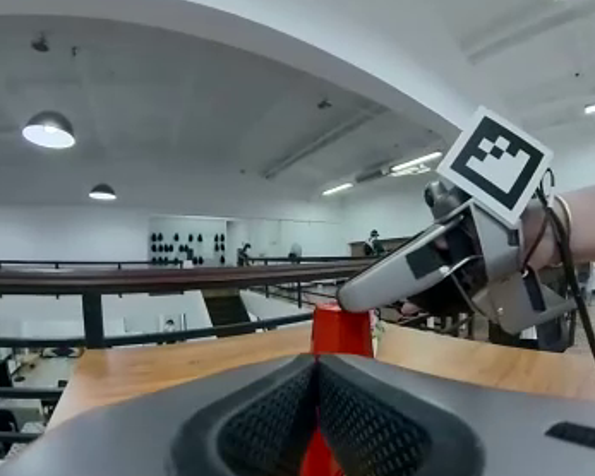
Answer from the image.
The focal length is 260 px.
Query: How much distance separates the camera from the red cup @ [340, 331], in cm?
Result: 18.2
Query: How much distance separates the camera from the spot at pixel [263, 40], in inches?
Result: 44.3
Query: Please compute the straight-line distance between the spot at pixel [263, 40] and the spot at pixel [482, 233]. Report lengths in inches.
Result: 56.7
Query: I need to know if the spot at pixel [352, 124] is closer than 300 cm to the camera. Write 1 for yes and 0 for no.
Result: 0
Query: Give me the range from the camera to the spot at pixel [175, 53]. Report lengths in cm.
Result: 253.8
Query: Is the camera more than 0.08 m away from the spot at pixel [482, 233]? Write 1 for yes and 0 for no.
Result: 1
